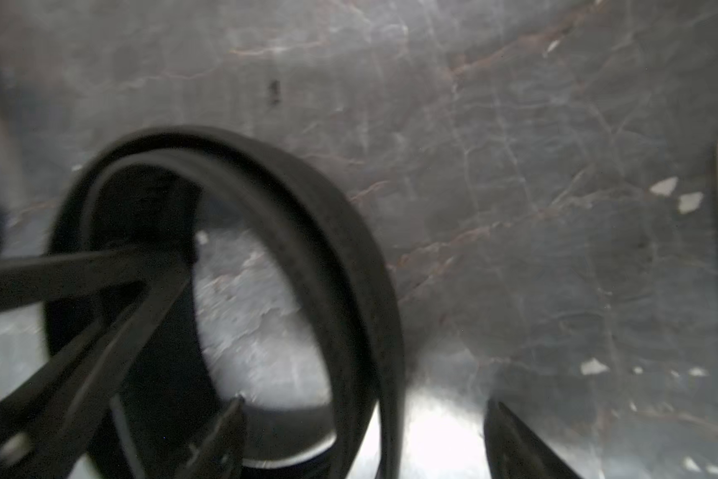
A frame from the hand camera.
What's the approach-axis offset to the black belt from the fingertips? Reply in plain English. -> The black belt is 35 millimetres ahead.
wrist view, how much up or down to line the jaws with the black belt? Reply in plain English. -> 57 millimetres up relative to the gripper axis.
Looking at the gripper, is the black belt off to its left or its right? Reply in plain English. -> Left!
